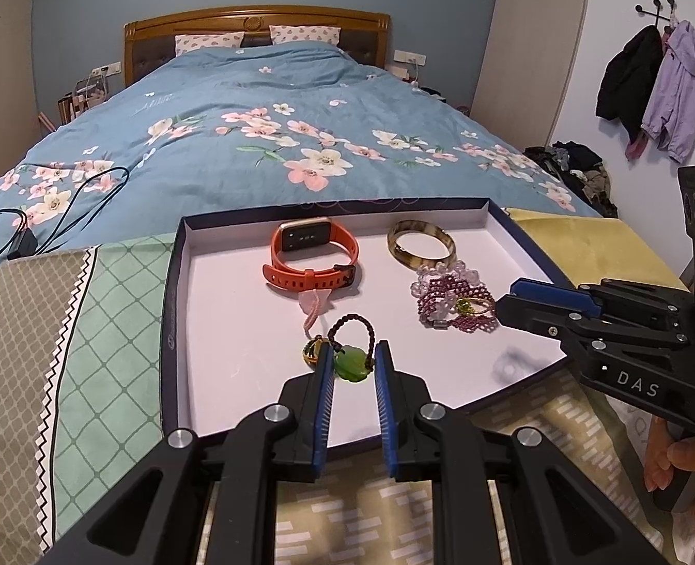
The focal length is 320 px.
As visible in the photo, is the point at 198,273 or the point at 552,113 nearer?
the point at 198,273

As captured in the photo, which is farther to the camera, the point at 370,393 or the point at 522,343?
the point at 522,343

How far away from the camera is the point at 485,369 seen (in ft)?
0.631

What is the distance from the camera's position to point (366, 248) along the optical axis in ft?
0.867

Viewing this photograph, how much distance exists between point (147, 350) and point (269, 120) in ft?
2.081

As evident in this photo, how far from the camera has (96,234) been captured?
13.10 inches

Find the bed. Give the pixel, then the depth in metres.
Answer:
[246, 144], 0.494 metres

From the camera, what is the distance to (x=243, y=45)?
1476 millimetres

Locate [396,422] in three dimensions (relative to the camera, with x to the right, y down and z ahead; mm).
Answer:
(13, 37, 78)

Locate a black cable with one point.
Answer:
[12, 232]

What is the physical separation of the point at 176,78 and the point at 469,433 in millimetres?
1681

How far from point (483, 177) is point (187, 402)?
2.263 feet

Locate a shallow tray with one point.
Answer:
(169,300)

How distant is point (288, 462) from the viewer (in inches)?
2.66

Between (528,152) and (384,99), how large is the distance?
986 millimetres

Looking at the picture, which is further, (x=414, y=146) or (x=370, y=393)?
(x=414, y=146)

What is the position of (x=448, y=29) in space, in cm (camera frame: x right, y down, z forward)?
(75.3, -188.9, 173.9)

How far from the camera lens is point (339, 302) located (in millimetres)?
220

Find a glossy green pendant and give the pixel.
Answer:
(352,364)

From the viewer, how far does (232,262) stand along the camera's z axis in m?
0.233

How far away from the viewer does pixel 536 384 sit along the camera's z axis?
0.613 feet
